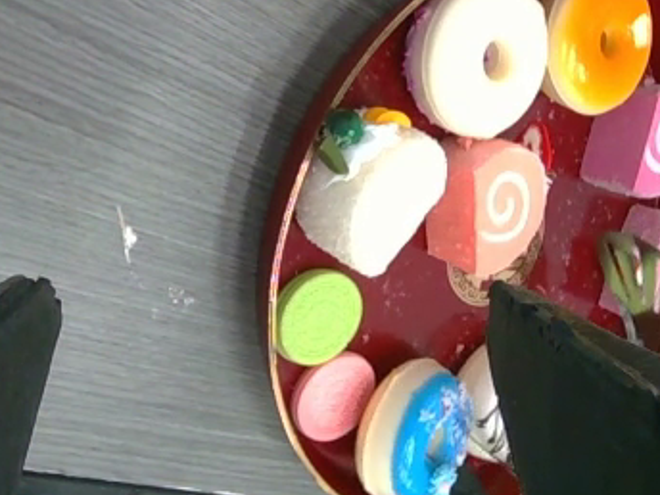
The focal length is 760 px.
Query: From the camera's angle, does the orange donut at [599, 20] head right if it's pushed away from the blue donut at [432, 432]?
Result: Yes.
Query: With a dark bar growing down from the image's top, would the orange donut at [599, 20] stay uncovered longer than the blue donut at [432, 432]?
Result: No.
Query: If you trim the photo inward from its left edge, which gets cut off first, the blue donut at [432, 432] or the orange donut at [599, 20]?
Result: The blue donut.
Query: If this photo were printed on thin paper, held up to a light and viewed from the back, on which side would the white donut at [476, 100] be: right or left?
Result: Left.
